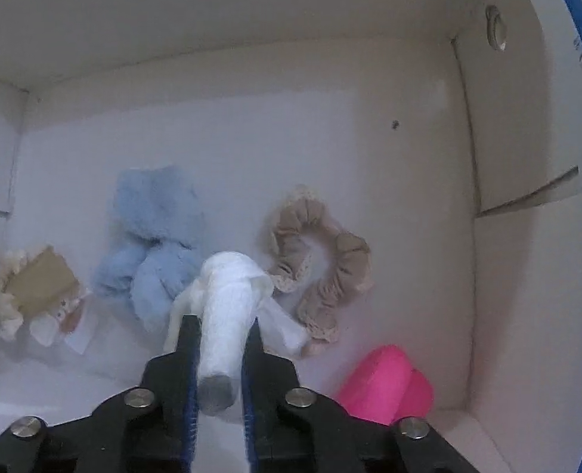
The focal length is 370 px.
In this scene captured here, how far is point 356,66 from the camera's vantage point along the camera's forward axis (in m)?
0.195

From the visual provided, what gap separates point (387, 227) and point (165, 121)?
0.473 ft

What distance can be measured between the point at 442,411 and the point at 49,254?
0.258 m

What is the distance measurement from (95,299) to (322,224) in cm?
14.5

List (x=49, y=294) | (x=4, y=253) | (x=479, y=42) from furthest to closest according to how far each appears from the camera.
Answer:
(x=4, y=253) > (x=49, y=294) > (x=479, y=42)

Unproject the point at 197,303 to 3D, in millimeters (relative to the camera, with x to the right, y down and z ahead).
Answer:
(-36, 26, 139)

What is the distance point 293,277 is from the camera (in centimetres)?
18.4

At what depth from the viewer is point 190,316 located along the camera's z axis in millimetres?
117

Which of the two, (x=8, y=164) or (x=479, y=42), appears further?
(x=8, y=164)

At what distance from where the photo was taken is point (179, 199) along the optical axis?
0.156 metres

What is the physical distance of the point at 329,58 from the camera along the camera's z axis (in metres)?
0.198

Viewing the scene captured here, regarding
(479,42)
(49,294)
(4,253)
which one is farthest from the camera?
(4,253)

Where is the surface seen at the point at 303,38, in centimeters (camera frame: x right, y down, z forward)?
(1.2, -11.8, 19.9)

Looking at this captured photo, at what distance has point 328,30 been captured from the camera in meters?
0.191

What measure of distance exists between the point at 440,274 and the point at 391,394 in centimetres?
6.9

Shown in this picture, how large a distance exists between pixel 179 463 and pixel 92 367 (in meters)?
0.176

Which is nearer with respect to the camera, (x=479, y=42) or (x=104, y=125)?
(x=479, y=42)

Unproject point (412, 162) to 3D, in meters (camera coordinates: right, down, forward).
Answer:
(0.066, -0.039, 0.187)

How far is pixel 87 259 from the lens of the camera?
20.7cm

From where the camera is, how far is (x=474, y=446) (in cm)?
13.5

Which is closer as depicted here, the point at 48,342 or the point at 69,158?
the point at 48,342

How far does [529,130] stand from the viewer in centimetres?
12.2

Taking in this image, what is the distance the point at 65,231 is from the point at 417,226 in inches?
8.58
